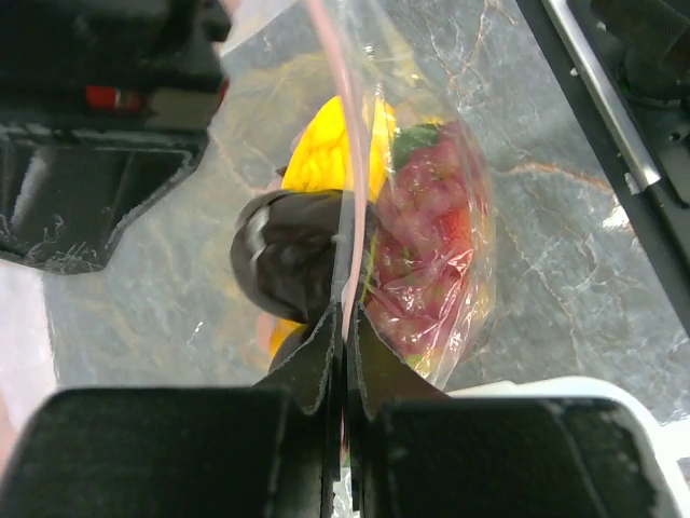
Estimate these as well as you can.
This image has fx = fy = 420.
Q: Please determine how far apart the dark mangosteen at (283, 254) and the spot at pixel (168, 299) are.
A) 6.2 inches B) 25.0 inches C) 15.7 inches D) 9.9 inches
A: C
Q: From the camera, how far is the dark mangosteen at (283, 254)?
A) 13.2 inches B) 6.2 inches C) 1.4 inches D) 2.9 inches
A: B
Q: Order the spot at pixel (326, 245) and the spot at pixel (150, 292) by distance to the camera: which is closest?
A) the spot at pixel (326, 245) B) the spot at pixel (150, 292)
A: A
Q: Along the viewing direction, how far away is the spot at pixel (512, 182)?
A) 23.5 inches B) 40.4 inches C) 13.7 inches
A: C
